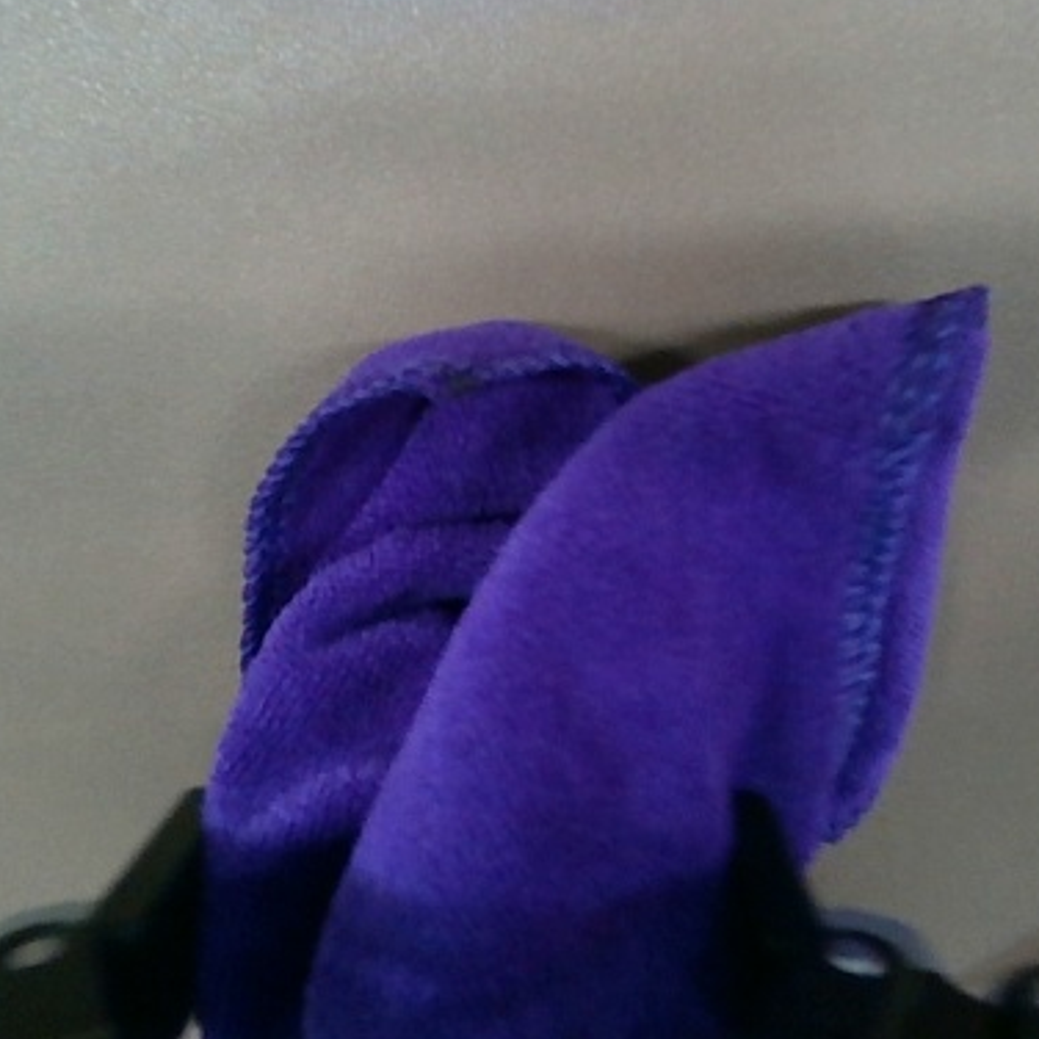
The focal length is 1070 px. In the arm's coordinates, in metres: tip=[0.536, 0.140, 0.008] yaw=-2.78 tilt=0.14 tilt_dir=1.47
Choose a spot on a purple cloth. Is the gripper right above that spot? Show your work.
Purple cloth: at (468, 802)
Where the gripper would land: (495, 787)
Offset right in the picture: about 0.005 m (as if seen from straight overhead; perspective puts the point's pixel left of the landing spot)
Offset up in the picture: about 0.033 m
Picture right, in the arm's axes = (cos(yaw), sin(yaw)) = (cos(-2.78), sin(-2.78)) = (-0.935, -0.354)
Picture up, in the arm's axes = (-sin(yaw), cos(yaw)) = (0.354, -0.935)
Move = offset right * picture right + offset up * picture up = 0.005 * (-0.935, -0.354) + 0.033 * (0.354, -0.935) = (0.007, -0.033) m
New position = tip + move = (0.536, 0.140) + (0.007, -0.033) = (0.543, 0.107) m
Distance to move = sqrt(0.007^2 + (-0.033)^2) = 0.034 m
Lined up (within 0.02 m)? 0.034 >= 0.02, so no
